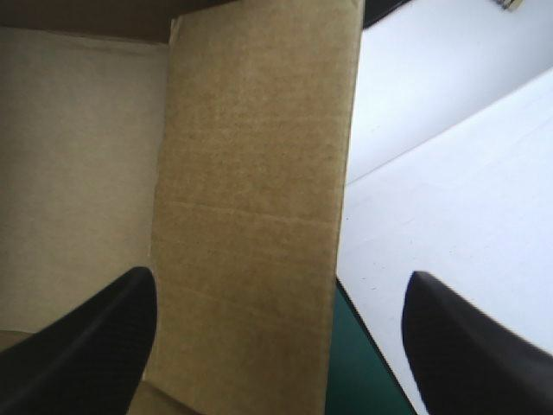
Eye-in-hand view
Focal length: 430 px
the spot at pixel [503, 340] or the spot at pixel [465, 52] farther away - the spot at pixel [465, 52]
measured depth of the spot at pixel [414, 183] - 37.1 cm
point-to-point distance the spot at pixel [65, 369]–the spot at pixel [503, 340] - 8.1 cm
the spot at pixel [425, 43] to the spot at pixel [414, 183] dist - 13.3 cm
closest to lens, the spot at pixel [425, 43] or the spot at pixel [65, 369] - the spot at pixel [65, 369]
